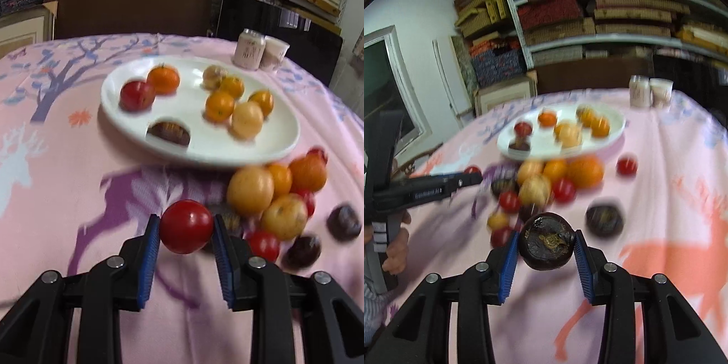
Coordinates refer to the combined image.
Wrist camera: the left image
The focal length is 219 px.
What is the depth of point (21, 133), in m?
0.210
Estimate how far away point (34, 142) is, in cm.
20.5
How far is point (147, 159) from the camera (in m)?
0.216
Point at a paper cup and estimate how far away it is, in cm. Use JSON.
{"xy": [275, 54], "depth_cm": 44.6}
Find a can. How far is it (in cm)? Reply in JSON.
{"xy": [249, 49], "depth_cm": 42.8}
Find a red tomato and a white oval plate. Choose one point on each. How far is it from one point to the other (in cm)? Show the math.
Red tomato: at (187, 227), depth ≈ 11.0 cm
White oval plate: at (206, 147), depth ≈ 23.1 cm
Gap across the image ≈ 5.7 cm
Depth gap = 23.1 - 11.0 = 12.1 cm
Total distance = √(gap across the image² + depth gap²) = √(5.7² + 12.1²) = 13.4 cm
